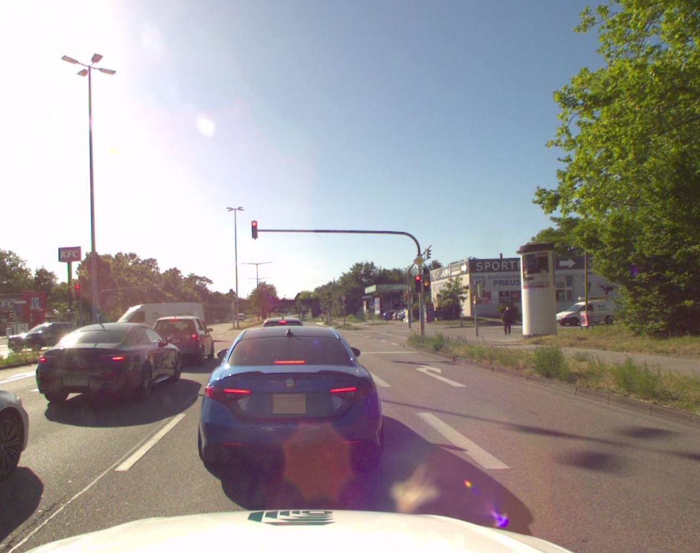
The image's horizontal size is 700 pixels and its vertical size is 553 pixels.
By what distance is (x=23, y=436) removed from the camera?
479cm

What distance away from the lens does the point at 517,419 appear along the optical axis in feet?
25.3

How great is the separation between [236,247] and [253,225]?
37.6 m

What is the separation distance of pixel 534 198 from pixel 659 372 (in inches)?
700

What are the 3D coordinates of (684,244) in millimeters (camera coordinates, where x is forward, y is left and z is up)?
(15137, -8688, 767)

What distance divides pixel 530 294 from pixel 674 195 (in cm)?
937

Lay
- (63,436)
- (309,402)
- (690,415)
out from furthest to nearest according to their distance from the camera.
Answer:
(690,415) → (63,436) → (309,402)

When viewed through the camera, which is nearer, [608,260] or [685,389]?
[685,389]

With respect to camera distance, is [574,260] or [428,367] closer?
[428,367]

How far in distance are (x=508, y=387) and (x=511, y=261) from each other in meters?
48.5

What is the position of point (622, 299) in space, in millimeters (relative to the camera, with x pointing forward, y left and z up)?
(17847, -8503, -802)

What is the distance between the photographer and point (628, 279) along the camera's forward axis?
1678cm

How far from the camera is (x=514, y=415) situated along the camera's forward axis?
7.98m

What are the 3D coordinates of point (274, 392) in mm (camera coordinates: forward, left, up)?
(4603, 718, -1052)

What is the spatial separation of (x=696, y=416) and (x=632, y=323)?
1098cm

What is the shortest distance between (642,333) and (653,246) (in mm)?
2927

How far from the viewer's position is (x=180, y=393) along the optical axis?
989 cm

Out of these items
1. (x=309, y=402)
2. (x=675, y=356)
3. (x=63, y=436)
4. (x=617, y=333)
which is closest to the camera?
(x=309, y=402)

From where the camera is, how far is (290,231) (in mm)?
24871

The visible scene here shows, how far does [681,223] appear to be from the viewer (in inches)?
564

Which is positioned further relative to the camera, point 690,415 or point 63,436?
point 690,415

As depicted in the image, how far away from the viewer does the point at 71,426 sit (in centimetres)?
674

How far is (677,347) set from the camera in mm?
14617
